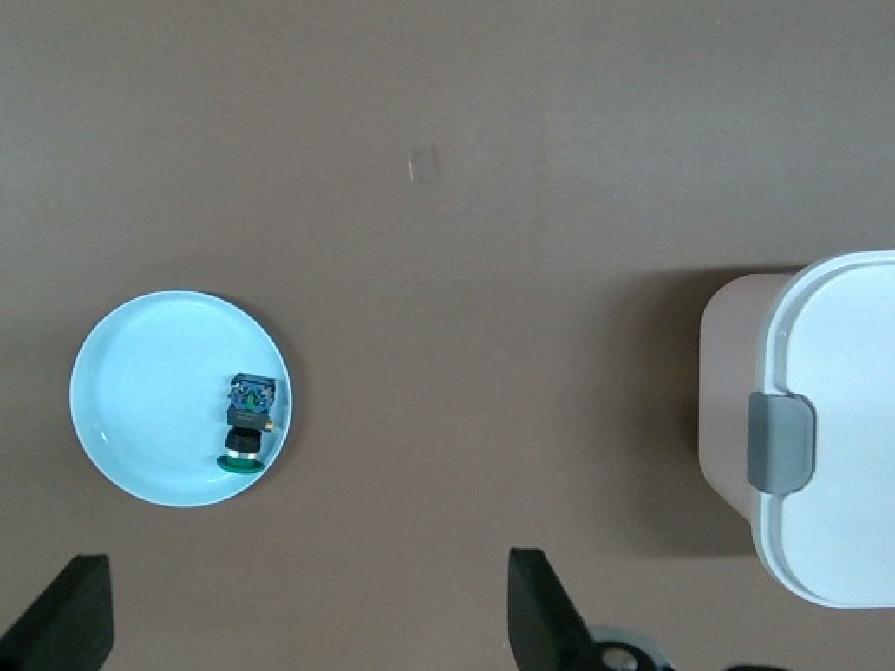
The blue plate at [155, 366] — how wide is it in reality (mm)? About 183 mm.
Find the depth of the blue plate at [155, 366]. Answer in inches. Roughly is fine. About 22 in.
